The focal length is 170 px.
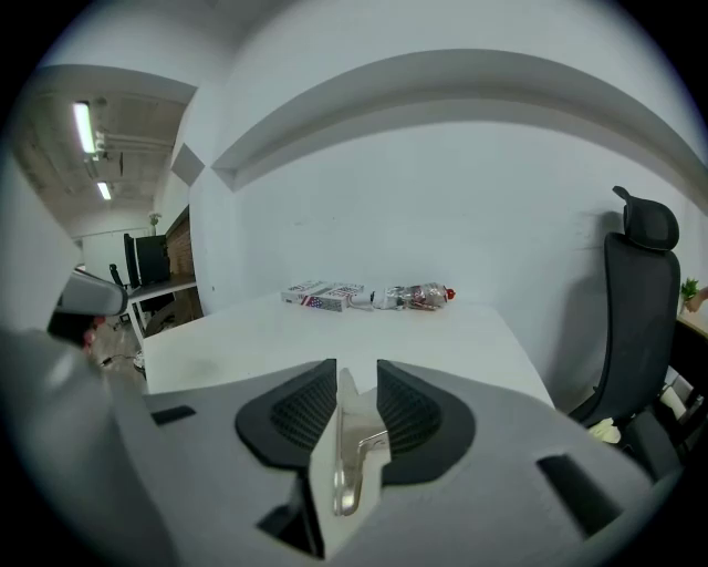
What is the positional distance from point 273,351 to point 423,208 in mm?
538

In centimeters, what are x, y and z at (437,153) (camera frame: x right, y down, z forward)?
(24.8, -38.1, 40.1)

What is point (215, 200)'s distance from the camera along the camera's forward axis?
0.769 meters

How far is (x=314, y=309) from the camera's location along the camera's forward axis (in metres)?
0.490

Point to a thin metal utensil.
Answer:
(352,443)

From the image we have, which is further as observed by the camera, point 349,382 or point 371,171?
point 371,171

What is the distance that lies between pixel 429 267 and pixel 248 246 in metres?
0.955

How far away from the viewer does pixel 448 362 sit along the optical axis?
0.789 ft

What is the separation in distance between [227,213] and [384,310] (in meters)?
1.080

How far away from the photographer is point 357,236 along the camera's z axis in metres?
0.577

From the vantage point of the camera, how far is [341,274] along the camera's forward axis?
0.640 meters

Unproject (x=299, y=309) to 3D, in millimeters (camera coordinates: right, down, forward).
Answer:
(-173, 92, 496)

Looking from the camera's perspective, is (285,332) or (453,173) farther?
(453,173)

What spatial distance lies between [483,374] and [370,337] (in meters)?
0.221

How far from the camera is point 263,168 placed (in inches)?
27.94

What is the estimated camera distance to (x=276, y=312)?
47.1 centimetres

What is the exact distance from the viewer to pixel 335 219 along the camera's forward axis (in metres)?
0.599

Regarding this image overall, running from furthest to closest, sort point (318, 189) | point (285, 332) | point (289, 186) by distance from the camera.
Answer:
point (289, 186)
point (318, 189)
point (285, 332)
